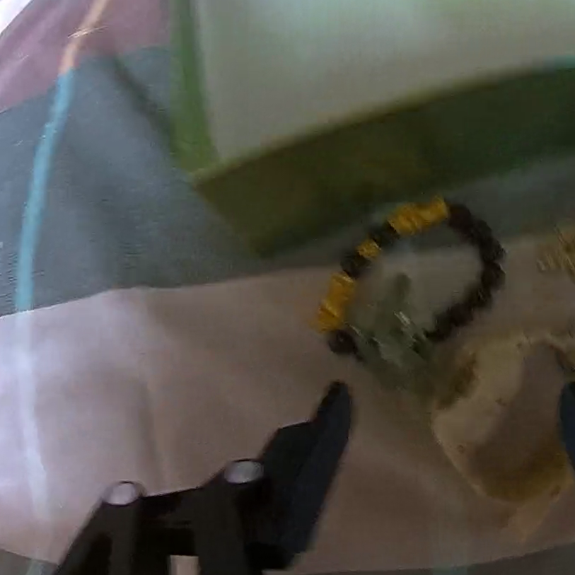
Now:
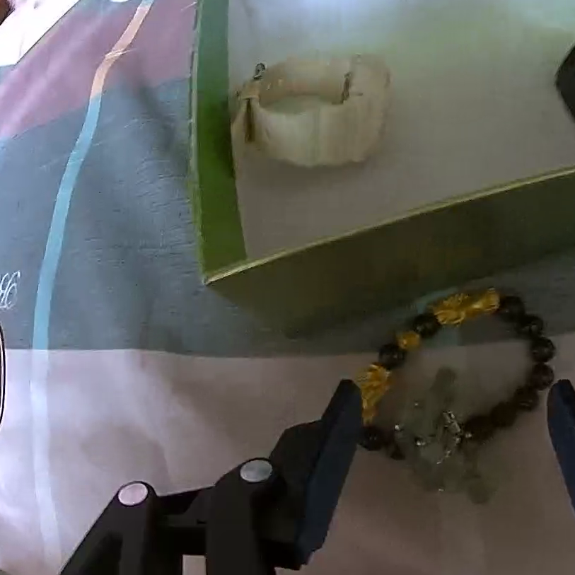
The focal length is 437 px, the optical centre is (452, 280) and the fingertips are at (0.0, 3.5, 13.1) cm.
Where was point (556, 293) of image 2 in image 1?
[503, 203]
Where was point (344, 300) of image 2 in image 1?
[309, 217]
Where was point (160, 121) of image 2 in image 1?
[131, 86]
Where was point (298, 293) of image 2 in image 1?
[272, 204]
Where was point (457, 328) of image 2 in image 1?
[412, 237]
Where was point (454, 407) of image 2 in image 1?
[410, 309]
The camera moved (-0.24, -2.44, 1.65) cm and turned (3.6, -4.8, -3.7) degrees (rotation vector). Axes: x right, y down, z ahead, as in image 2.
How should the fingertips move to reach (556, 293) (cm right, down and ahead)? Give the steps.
Match in image 1: (503, 203)
Lens distortion: small
With the camera's turn undone = (503, 203) rotated by (-3.6, 4.8, 3.7) degrees = (544, 235)
Parallax in y = 235 - 293 = -58 px
Pixels from centre = 235 - 280 = -45 px
Depth = (focal length × move down - pixels from centre × move ahead) / parallax = (437 × (-2.44) - (-45) × 1.65) / (-58) = (-1066.28 - (-74.25)) / (-58) = -992.03 / (-58) = 17.1 cm
Right of the camera = (x - centre x) × depth / focal length = (556 - 452) × 17.1 / 437 = 4.1 cm
Down from the camera = (y - centre y) × depth / focal length = (293 - 280) × 17.1 / 437 = 0.5 cm
Offset = (right, down, depth) - fingertips = (4.1, 0.5, 17.1) - (0.0, 3.5, 13.1) = (4.1, -3.0, 4.0) cm
Between the fingers? no
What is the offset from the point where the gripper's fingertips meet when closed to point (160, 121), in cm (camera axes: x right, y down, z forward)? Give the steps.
Match in image 1: (131, 86)
Lens distortion: too large to triangulate
Estimated depth ≈ 18.4 cm
Right of the camera ≈ -15.7 cm
Down from the camera ≈ -8.5 cm
Offset = (right, down, depth) - fingertips = (-15.7, -8.5, 18.4) - (0.0, 3.5, 13.1) = (-15.7, -12.0, 5.3) cm
Between the fingers? no
